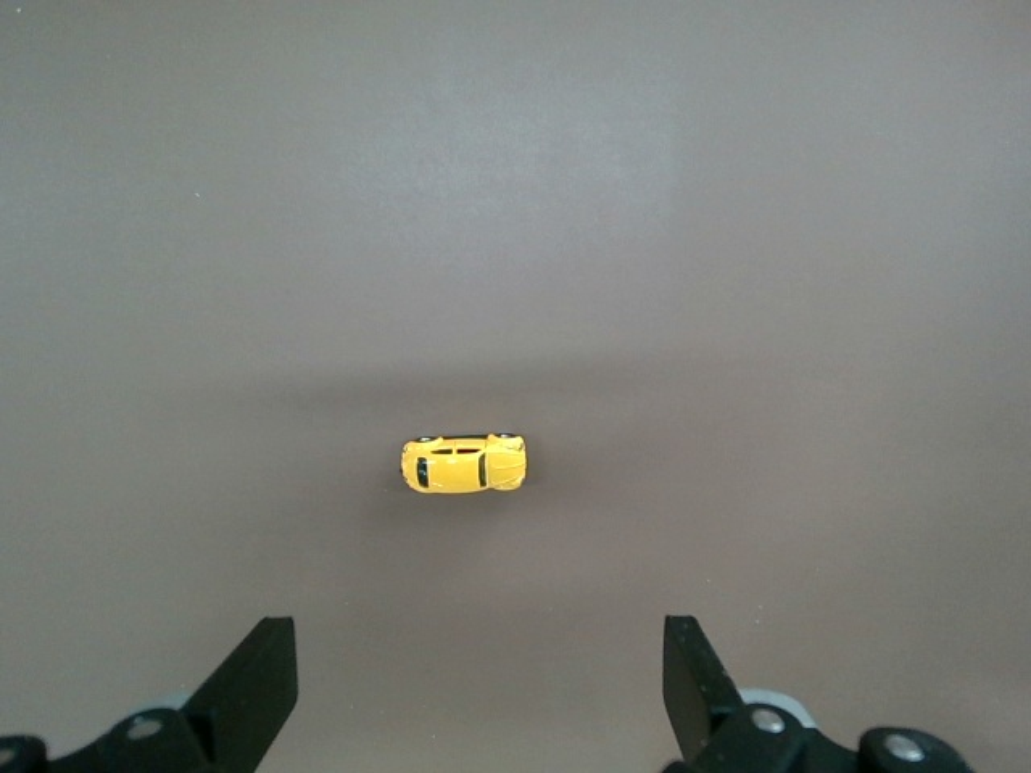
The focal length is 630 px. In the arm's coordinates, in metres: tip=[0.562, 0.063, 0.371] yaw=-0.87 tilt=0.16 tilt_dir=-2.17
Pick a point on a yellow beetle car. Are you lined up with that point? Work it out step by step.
Yellow beetle car: at (456, 462)
Where the gripper would land: (488, 358)
Gap right in the image: about -0.028 m
Gap up in the image: about -0.078 m
Image right, in the arm's axes = (cos(yaw), sin(yaw)) = (cos(-0.87), sin(-0.87)) = (0.645, -0.764)
Image up, in the arm's axes = (-sin(yaw), cos(yaw)) = (0.764, 0.645)
Move = gap right * image right + gap up * image up = -0.028 * (0.645, -0.764) + (-0.078) * (0.764, 0.645) = (-0.078, -0.029) m
Goal = tip + move = (0.562, 0.063) + (-0.078, -0.029) = (0.484, 0.034) m
Distance to move = sqrt((-0.078)^2 + (-0.029)^2) = 0.083 m
Lined up (within 0.02 m)? 0.083 >= 0.02, so no
